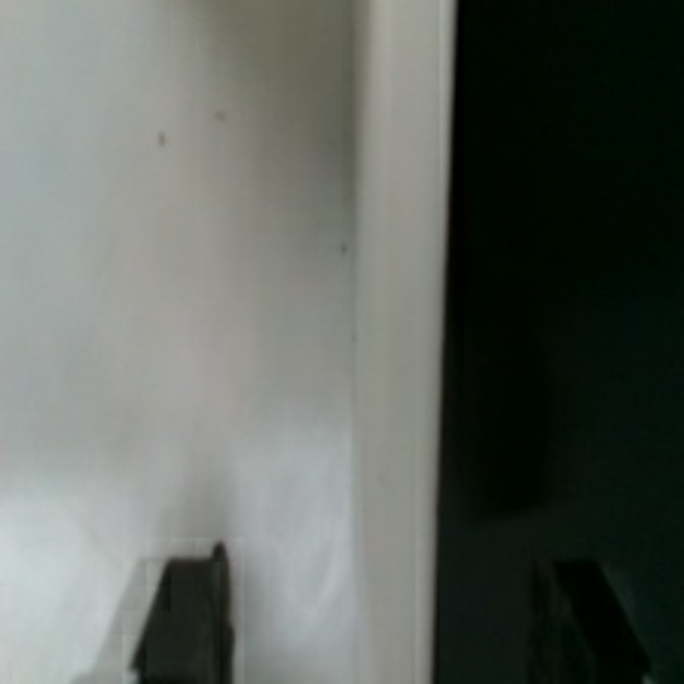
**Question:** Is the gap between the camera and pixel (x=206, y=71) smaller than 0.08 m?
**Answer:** Yes

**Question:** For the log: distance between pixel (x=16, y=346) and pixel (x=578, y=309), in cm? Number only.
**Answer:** 8.4

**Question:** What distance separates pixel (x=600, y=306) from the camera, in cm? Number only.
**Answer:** 7.7

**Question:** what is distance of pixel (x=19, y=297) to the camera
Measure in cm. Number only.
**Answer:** 6.7

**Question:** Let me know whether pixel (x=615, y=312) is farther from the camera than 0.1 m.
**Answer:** No

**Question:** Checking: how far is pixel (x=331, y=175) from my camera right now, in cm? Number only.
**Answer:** 6.8

